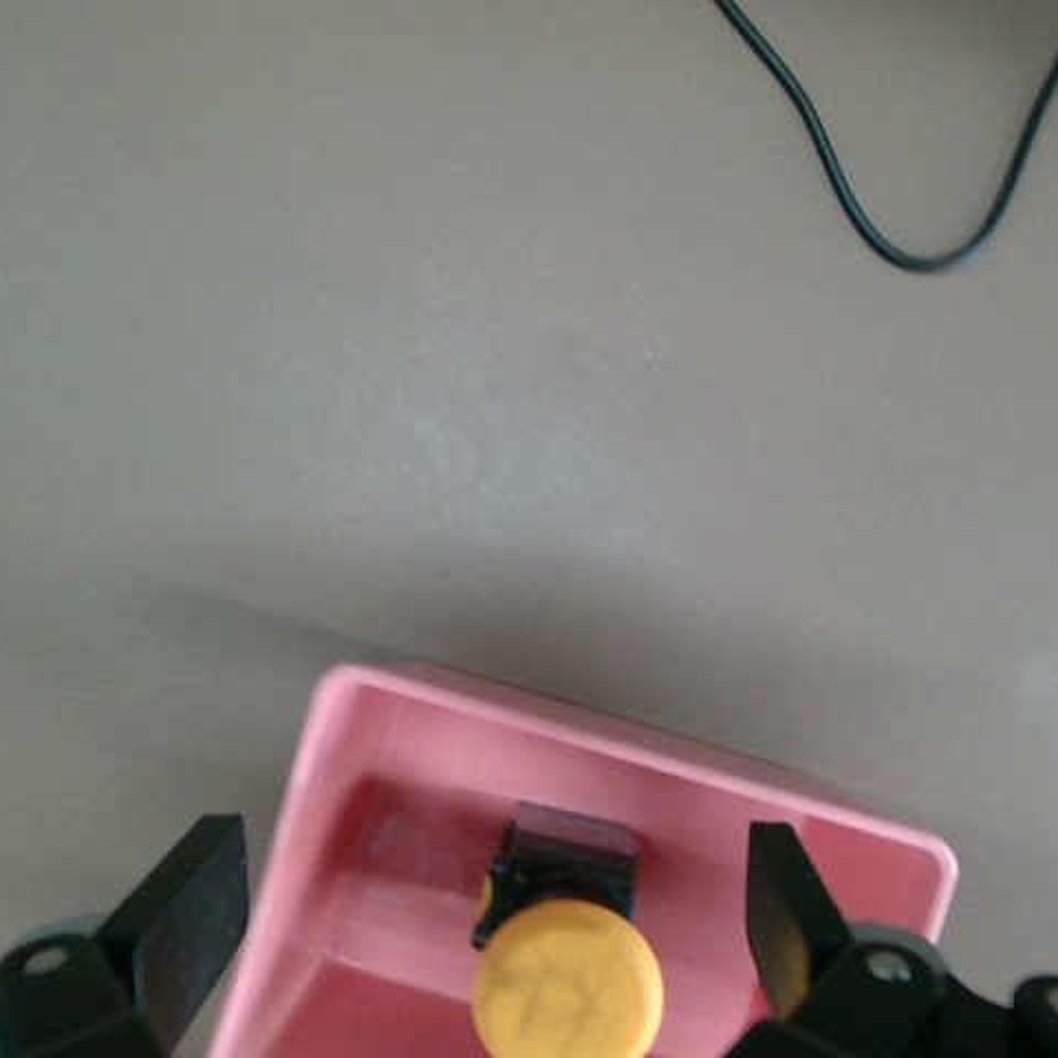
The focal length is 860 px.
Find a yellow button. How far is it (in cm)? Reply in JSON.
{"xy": [567, 975], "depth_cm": 17.1}
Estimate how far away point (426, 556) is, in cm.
25.2
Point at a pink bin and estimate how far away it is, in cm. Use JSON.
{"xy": [419, 754], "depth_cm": 25.0}
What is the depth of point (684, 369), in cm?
25.4
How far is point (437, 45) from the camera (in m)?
0.252
